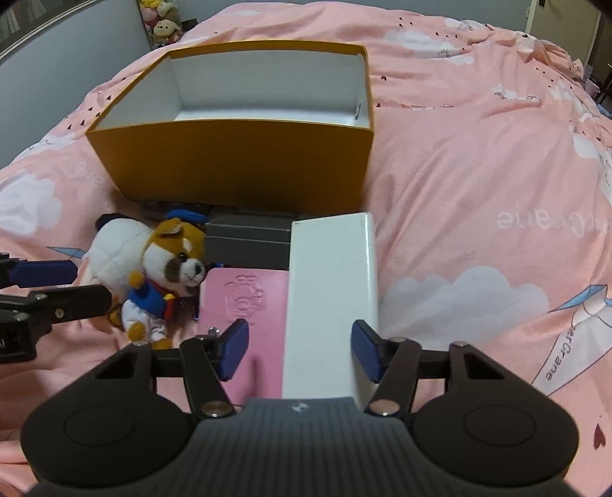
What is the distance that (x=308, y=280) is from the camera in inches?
7.49

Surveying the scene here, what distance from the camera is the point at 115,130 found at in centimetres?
21.8

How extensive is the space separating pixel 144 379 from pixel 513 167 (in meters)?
0.311

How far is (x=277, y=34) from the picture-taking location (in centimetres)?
49.3

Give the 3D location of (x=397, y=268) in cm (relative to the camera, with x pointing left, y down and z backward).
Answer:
(-7.6, 0.9, -21.4)

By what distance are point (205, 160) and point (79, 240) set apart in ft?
0.572

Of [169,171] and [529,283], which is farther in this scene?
[169,171]

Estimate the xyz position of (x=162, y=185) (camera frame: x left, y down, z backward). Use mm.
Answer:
(153, -80, -286)

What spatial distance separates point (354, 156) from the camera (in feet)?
0.726

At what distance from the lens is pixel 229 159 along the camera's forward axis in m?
0.244

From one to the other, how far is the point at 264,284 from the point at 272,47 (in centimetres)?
32.5

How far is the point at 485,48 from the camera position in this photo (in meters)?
0.542

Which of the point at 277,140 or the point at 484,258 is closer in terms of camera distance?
the point at 484,258

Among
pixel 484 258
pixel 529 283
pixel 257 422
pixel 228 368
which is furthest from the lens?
pixel 484 258

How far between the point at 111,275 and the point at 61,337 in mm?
95

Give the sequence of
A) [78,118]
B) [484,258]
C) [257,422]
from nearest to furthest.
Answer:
[257,422]
[484,258]
[78,118]

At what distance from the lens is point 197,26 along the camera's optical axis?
69.4 centimetres

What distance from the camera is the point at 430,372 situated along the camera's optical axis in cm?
8.4

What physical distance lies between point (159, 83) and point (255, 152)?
257 mm

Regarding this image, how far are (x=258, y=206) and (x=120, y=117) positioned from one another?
0.216 metres

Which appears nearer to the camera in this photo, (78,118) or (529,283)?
(529,283)

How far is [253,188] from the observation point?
0.273 m

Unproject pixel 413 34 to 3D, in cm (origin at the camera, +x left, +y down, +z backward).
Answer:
(-27.5, -54.2, -50.1)
